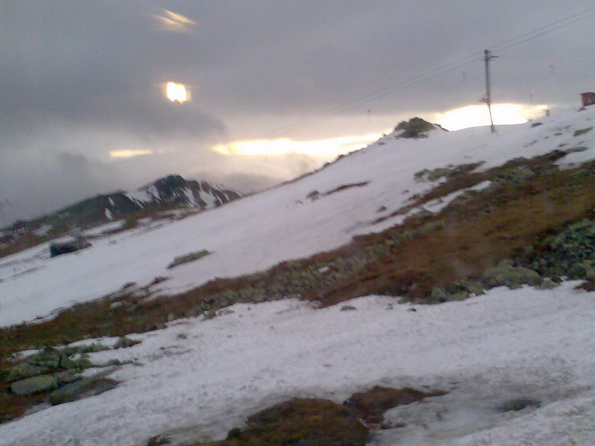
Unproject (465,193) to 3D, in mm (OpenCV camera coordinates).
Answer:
(11261, -1976, 31991)

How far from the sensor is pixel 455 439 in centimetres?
687

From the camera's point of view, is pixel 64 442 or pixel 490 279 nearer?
pixel 64 442

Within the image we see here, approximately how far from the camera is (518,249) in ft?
64.4

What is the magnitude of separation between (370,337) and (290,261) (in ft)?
59.5

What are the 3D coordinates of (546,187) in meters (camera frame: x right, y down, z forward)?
(14.45, -2.09, 27.74)

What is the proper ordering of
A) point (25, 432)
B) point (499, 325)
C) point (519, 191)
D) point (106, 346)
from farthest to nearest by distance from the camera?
point (519, 191) → point (106, 346) → point (499, 325) → point (25, 432)

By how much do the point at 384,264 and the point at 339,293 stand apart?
11.8 ft

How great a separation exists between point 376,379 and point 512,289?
7844mm

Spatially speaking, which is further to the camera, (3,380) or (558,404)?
(3,380)

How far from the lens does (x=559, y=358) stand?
31.7 ft

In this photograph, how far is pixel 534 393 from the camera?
8.46 m

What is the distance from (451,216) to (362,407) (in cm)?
2124

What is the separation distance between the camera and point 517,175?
1252 inches

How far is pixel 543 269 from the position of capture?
17.5m

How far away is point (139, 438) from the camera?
30.9 feet

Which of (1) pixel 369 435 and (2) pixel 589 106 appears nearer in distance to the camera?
(1) pixel 369 435

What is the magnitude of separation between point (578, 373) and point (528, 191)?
2184 cm

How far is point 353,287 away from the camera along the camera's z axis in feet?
73.7

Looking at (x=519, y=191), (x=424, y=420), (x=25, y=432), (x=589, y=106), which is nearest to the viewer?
(x=424, y=420)

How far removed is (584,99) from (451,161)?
23623 mm

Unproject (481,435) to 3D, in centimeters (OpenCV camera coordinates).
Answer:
(253, 294, 662)

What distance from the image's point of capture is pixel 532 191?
91.6ft
